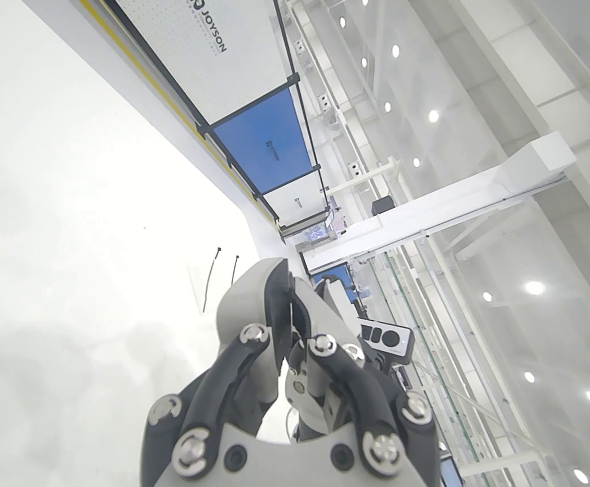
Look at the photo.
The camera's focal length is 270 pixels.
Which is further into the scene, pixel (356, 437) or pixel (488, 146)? Pixel (488, 146) is further.
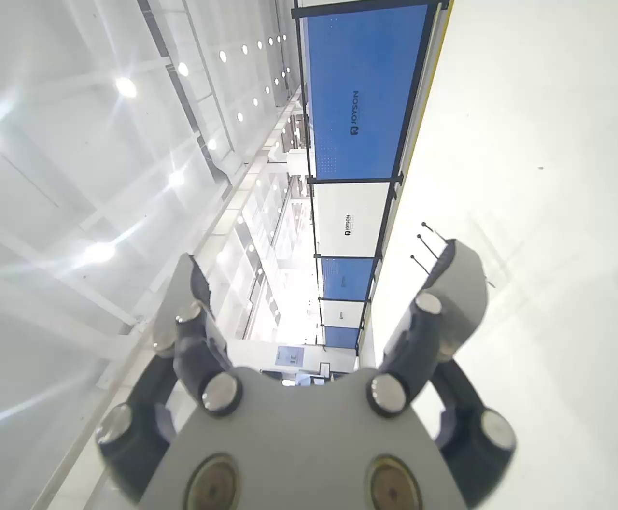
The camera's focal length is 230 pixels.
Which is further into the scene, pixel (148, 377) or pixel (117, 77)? Pixel (117, 77) is further.
